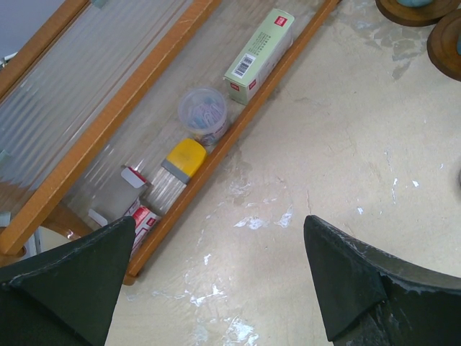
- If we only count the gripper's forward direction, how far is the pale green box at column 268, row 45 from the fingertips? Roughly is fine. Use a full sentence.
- Measured along the approach axis, the fingertips are short of the pale green box at column 268, row 45 by 11 inches.
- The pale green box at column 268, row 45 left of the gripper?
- Nope
